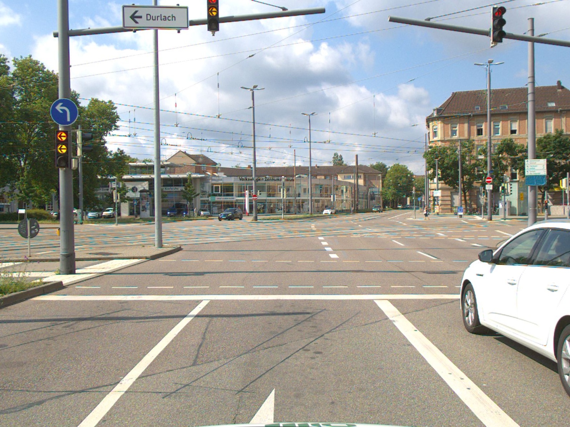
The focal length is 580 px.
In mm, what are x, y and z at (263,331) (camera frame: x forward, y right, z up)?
(7402, -271, -1445)

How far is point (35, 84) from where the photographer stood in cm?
7461

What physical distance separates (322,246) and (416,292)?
12.9m

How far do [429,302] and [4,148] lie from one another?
217 ft

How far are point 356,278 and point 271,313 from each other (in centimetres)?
506

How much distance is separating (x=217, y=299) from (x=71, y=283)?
3.53 metres

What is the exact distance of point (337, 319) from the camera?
8156 millimetres

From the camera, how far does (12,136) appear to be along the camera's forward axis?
65411 mm

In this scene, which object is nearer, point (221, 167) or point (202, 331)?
point (202, 331)

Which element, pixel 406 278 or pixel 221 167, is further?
pixel 221 167

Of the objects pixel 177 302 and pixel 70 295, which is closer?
pixel 177 302

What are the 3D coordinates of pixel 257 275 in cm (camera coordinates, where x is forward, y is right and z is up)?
(1347, -64, -138)

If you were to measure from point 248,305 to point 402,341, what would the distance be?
3.13 m

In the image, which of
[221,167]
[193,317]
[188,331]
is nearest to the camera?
[188,331]

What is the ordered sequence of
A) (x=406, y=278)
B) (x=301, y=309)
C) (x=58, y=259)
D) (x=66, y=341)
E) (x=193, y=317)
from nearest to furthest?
(x=66, y=341) < (x=193, y=317) < (x=301, y=309) < (x=406, y=278) < (x=58, y=259)

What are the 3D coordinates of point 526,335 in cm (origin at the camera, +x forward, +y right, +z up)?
(592, 247, -119)

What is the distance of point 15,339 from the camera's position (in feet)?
21.6

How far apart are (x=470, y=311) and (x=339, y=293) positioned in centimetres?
350

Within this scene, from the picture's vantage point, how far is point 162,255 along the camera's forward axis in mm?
18315

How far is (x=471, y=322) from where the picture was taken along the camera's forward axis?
7536 mm

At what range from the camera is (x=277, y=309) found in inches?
352

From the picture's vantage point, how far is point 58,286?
10.8 metres

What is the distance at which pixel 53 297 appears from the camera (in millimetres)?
9848
